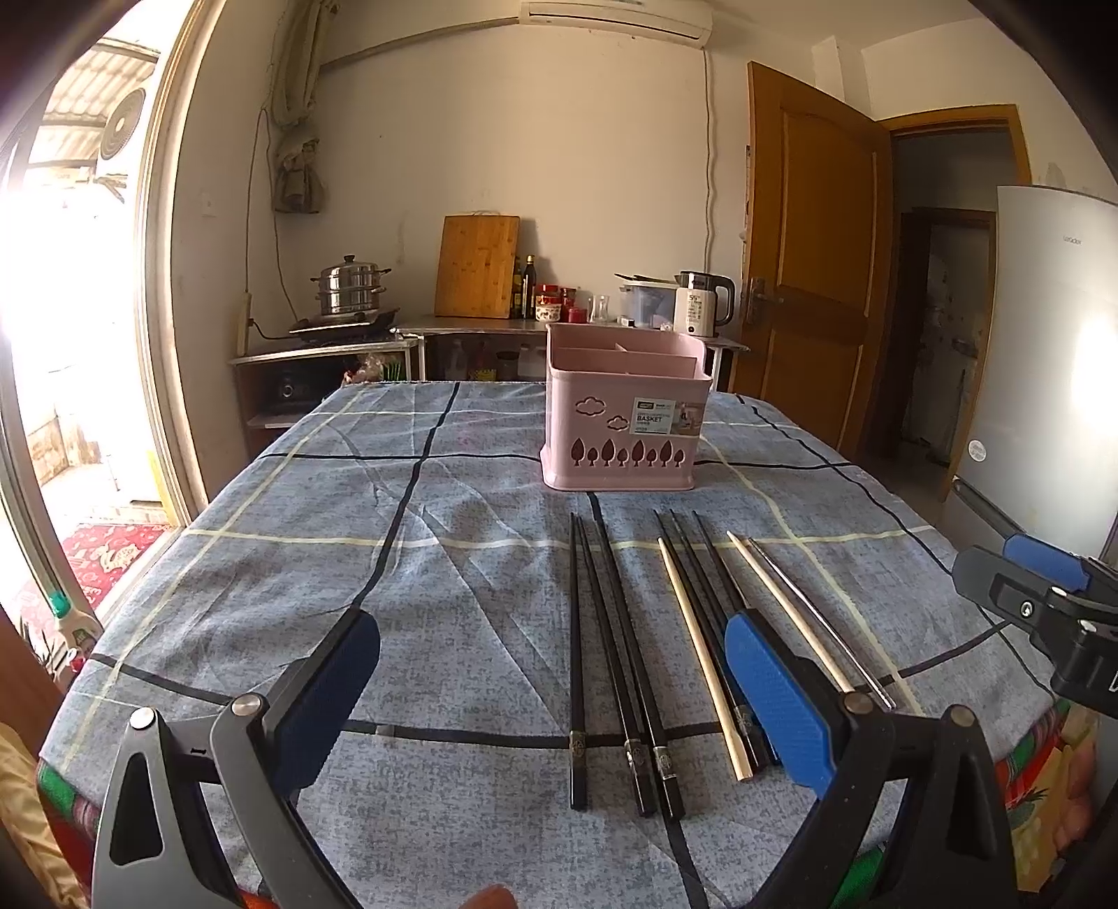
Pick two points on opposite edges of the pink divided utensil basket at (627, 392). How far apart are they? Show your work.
True size ≈ 14.3 cm
Opposite edges: (546, 406), (703, 414)
Size in pixels = √((703 - 546)² + (414 - 406)²) = 157 px
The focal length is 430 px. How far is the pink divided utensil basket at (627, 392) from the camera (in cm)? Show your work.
Distance from the camera = focal length × true size / size in pixels = 430 × 14.3 / 157 = 39.2 cm
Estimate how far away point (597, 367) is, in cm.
39.0
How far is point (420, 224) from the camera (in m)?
1.473
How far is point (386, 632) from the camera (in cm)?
22.4
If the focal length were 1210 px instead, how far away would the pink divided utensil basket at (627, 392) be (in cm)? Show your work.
Distance from the camera = focal length × true size / size in pixels = 1210 × 14.3 / 157 = 110.2 cm
